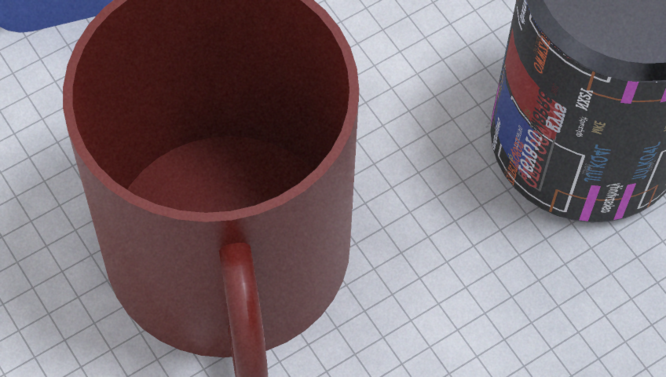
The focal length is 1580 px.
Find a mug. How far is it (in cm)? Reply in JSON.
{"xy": [217, 147], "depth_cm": 59.8}
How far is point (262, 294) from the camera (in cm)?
52.0
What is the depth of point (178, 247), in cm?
48.3
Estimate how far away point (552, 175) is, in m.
0.564
